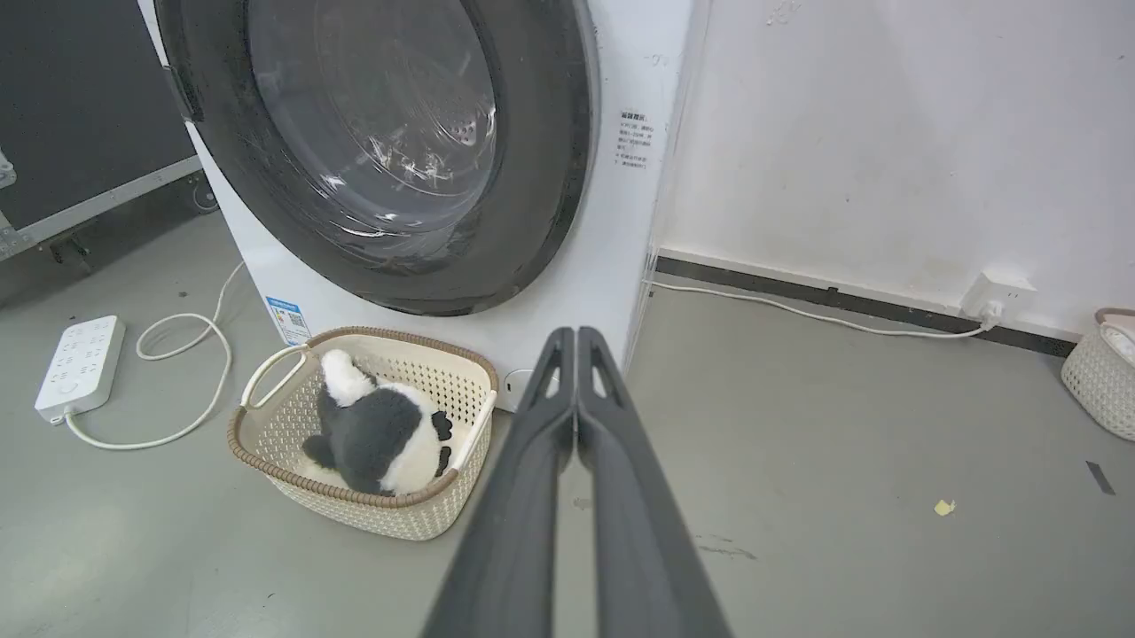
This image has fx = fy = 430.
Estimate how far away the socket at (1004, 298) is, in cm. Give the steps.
True size ≈ 11.2 cm
Edges: (969, 290), (1030, 304)
Size in pixels = sqrt((1030 - 969)^2 + (304 - 290)^2) = 63 px
Distance = focal length * true size / size in pixels = 430 * 11.2 / 63 = 76.4 cm
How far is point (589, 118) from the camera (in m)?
0.341
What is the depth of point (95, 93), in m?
0.872
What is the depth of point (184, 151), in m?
1.081
